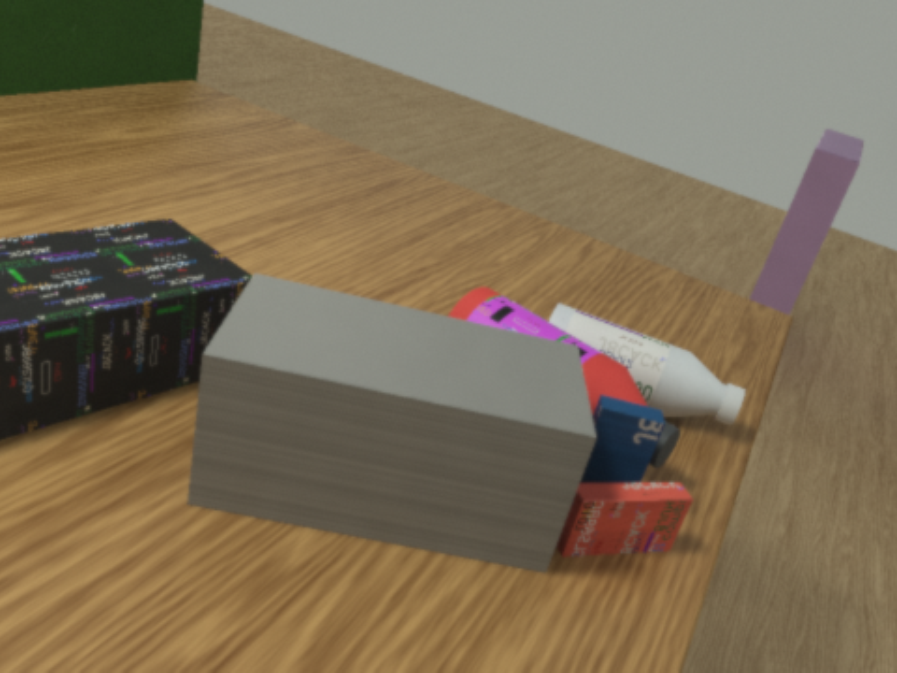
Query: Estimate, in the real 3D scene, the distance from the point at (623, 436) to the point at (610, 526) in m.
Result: 0.057 meters.
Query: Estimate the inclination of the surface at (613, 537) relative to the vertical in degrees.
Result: 0°.
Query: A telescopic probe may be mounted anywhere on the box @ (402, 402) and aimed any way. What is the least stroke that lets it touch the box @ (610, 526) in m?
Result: 0.005 meters.
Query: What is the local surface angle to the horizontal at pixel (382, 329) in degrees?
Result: 0°.
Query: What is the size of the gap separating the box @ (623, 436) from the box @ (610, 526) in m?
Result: 0.019 meters.
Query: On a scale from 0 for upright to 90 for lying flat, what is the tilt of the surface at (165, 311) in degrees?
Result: 0°.
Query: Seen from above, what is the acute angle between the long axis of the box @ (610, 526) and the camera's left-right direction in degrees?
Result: 16°.
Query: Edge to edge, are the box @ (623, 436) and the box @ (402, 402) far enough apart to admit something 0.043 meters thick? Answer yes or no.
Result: No.
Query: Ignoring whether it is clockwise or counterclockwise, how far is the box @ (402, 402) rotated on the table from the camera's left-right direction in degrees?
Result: 3°.
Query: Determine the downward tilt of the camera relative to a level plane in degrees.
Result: 27°.
